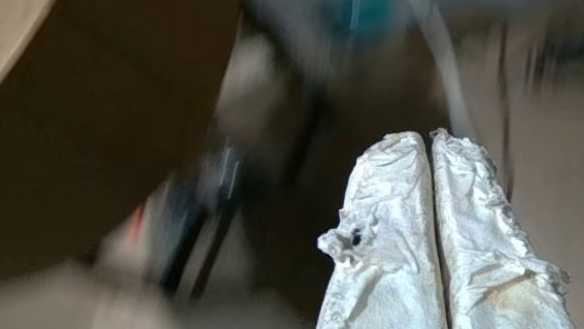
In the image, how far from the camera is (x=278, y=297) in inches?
36.56

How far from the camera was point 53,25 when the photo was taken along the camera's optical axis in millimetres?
372

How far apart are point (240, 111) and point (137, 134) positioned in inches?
25.82

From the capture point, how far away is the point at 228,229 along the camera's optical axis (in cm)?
101.5

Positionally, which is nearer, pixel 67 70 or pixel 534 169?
pixel 67 70

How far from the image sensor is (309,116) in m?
1.035

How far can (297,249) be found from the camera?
94.8 centimetres

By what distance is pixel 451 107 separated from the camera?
35.98 inches

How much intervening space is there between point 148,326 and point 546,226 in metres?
0.595

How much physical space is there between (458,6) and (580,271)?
38.0 cm

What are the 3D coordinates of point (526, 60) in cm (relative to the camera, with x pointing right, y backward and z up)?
(30.5, -83.4, 13.5)

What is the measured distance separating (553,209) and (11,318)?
34.50 inches

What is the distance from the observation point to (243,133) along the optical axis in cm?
108.3

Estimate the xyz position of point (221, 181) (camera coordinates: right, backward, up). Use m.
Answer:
(-0.106, -1.060, -0.027)

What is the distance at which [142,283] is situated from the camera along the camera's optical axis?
1.042 meters

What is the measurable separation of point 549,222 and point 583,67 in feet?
0.672

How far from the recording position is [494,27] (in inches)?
34.53

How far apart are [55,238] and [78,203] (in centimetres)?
3.1

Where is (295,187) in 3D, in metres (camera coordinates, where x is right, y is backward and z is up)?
(0.007, -0.993, -0.035)
